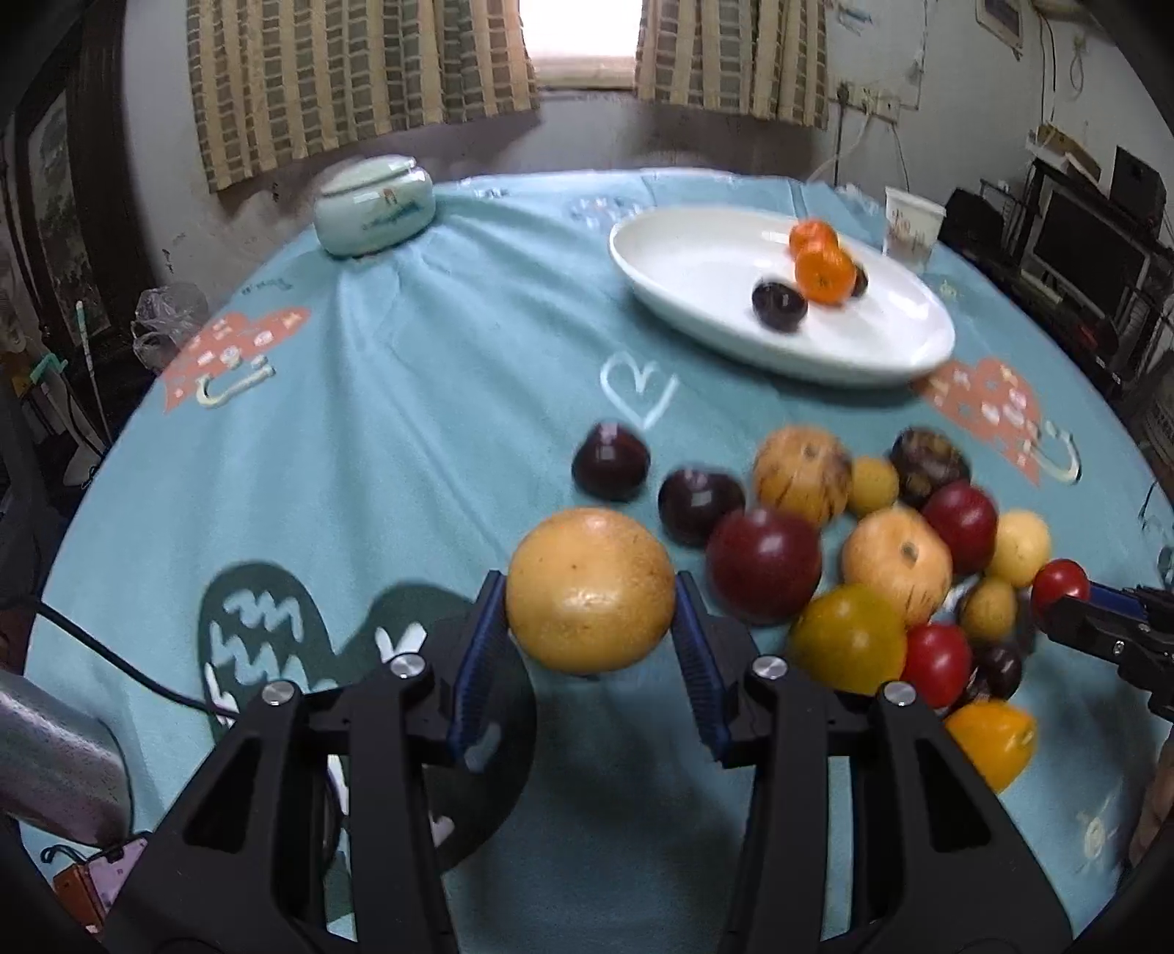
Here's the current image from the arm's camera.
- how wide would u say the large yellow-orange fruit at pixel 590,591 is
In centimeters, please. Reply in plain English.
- The large yellow-orange fruit at pixel 590,591 is roughly 4.2 centimeters across.
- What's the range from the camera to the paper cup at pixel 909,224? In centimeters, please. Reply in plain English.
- The z-distance from the camera to the paper cup at pixel 909,224 is 32.0 centimeters.
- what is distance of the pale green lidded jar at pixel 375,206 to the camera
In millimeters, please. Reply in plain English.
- The z-distance from the camera to the pale green lidded jar at pixel 375,206 is 351 millimeters.
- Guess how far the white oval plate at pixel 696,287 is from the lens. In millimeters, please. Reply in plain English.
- The white oval plate at pixel 696,287 appears at a camera distance of 291 millimeters.
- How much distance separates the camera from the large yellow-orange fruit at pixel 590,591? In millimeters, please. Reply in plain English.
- From where the picture was taken, the large yellow-orange fruit at pixel 590,591 is about 102 millimeters away.
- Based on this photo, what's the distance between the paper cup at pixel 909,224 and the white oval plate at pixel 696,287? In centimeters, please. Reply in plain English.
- Measured point to point, the paper cup at pixel 909,224 and the white oval plate at pixel 696,287 are 27.8 centimeters apart.
